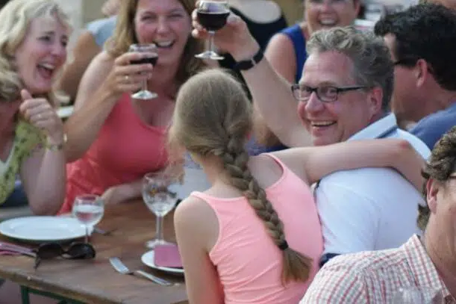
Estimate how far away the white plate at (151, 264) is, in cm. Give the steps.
Edges: (145, 252), (182, 275)
True size ≈ 12.7 cm
Size in pixels = √((182 − 145)² + (275 − 252)²) = 44 px
Focal length ≈ 2420 px
Distance from the camera = focal length × true size / size in pixels = 2420 × 12.7 / 44 = 698.5 cm
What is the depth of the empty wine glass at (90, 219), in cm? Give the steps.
Edges: (88, 195), (88, 240)
True size ≈ 13.7 cm
Size in pixels = 240 − 195 = 45 px
Distance from the camera = focal length × true size / size in pixels = 2420 × 13.7 / 45 = 736.8 cm
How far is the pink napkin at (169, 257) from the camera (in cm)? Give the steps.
Edges: (153, 255), (180, 255)
True size ≈ 7.6 cm
Size in pixels = 180 − 153 = 27 px
Distance from the camera = focal length × true size / size in pixels = 2420 × 7.6 / 27 = 681.2 cm
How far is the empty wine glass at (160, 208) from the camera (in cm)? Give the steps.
Edges: (157, 173), (164, 244)
True size ≈ 21.5 cm
Size in pixels = √((164 − 157)² + (244 − 173)²) = 71 px
Distance from the camera = focal length × true size / size in pixels = 2420 × 21.5 / 71 = 732.8 cm
